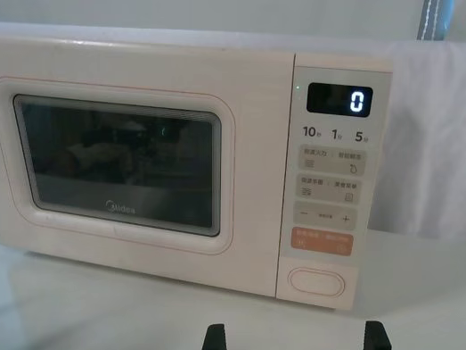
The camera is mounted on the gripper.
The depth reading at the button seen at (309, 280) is 35.9 centimetres.
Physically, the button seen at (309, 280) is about 5.8 centimetres in length.
